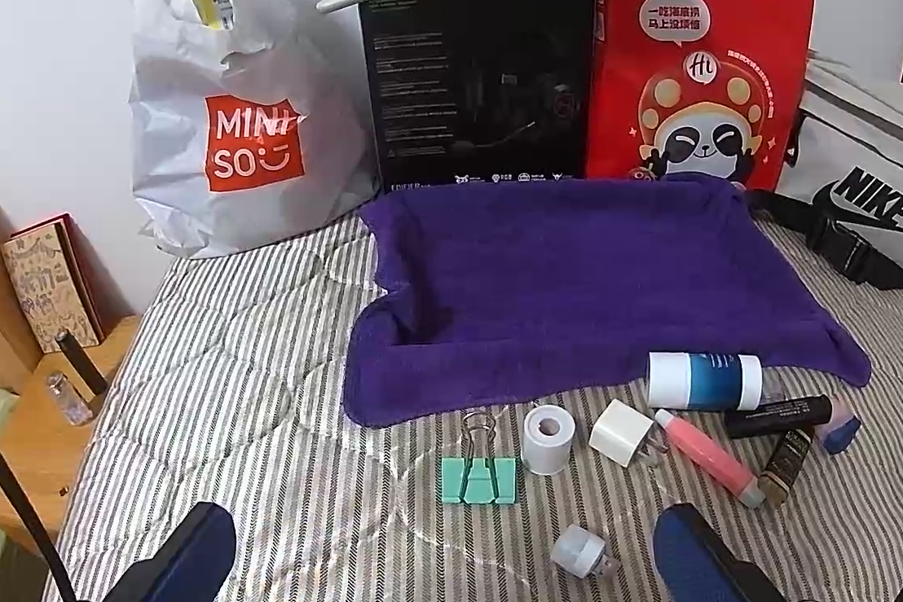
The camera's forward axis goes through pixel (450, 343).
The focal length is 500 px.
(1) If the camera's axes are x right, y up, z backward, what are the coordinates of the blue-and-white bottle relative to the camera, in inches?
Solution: (6.2, -0.5, -10.9)
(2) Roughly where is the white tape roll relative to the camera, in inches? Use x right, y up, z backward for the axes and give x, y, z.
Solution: (2.2, -1.7, -10.4)
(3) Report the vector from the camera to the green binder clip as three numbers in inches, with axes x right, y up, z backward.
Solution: (0.8, -2.6, -10.9)
